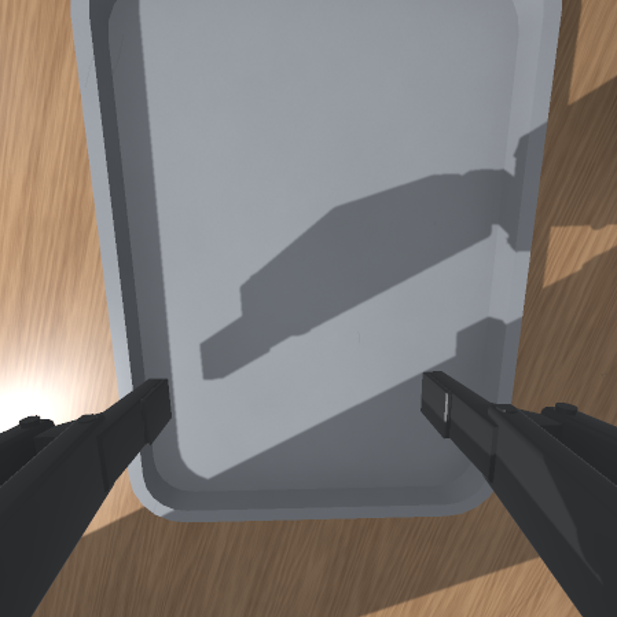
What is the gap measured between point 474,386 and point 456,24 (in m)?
0.14

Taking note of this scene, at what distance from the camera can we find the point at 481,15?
125mm

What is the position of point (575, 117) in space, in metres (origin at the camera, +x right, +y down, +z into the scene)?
(0.100, -0.072, 0.136)

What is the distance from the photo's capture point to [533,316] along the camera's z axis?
148mm

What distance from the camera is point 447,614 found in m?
0.17

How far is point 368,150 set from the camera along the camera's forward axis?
0.13 m

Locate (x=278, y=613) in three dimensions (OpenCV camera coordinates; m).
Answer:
(-0.016, 0.156, 0.164)

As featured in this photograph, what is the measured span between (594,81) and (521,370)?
0.11m

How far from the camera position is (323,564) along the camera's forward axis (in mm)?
161

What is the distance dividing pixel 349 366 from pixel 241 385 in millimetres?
47

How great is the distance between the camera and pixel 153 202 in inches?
4.96

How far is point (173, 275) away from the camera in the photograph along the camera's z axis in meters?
0.13

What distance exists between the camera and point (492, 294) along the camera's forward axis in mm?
140

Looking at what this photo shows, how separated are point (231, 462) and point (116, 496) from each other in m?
0.06
